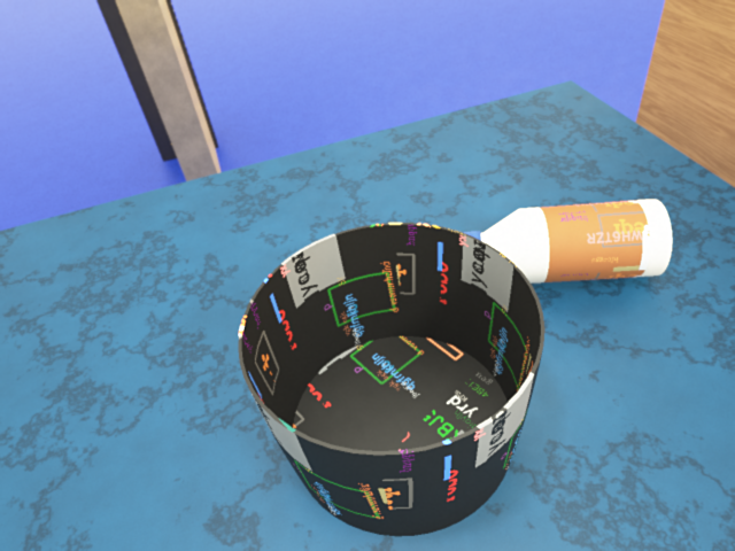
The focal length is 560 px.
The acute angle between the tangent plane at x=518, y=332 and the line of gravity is 4°.
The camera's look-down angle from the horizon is 43°.
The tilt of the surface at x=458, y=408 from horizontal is 0°.
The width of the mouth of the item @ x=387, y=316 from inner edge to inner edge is 16.2 centimeters.
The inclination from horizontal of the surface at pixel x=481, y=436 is 89°.
